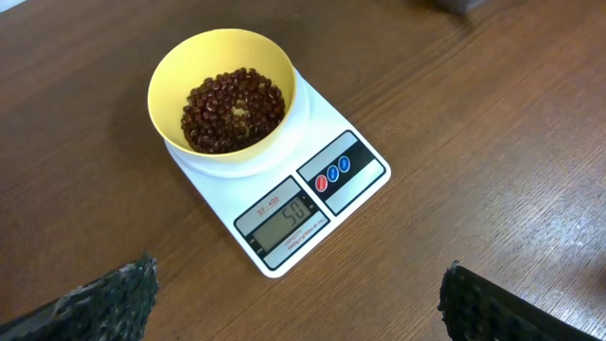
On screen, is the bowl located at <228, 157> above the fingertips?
yes
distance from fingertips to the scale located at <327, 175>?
19.5 cm
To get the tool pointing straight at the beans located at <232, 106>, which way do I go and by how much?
left by 6.5 cm, up by 0.1 cm
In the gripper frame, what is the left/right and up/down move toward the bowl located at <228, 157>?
left by 5.7 cm, down by 2.2 cm
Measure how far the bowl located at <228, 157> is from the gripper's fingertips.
15.7 cm
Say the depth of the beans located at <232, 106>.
28.3 cm
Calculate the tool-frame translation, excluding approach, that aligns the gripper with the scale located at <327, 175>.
right by 2.2 cm, down by 5.8 cm
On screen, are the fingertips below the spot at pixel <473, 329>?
no
